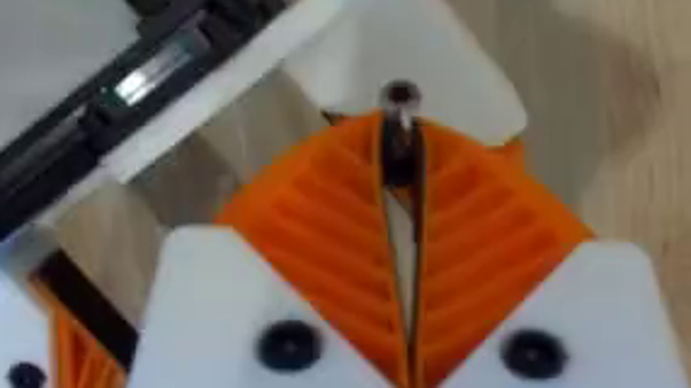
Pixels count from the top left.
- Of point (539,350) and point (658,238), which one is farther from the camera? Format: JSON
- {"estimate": "point (658,238)"}
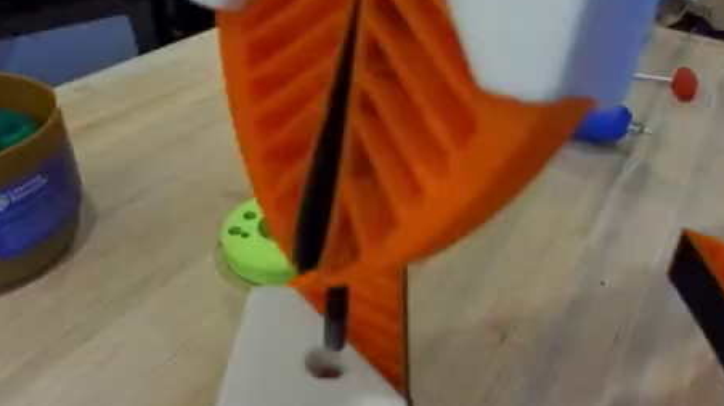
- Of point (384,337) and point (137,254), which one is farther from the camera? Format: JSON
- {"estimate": "point (137,254)"}
